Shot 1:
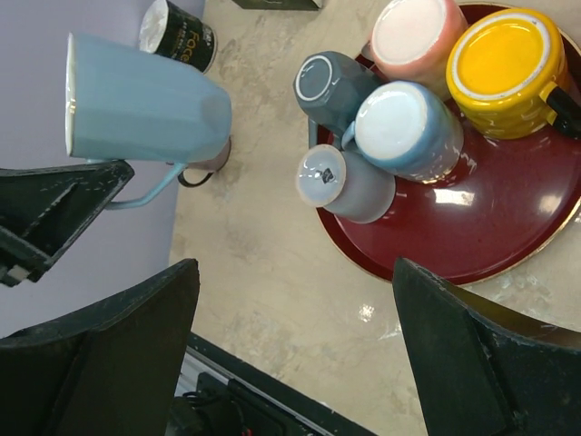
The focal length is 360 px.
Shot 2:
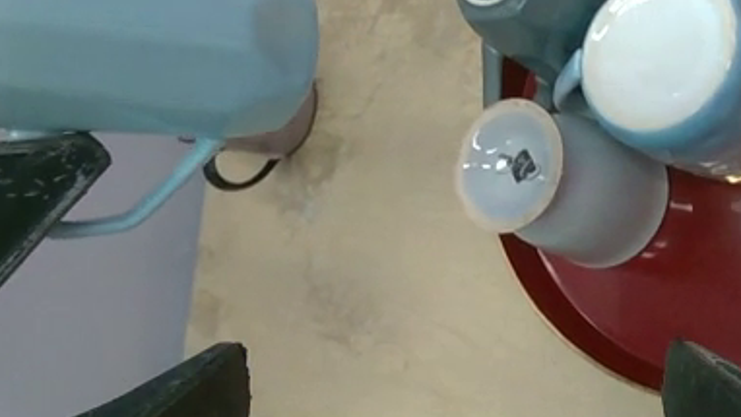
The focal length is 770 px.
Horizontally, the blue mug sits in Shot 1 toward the left.
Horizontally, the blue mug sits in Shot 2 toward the left.
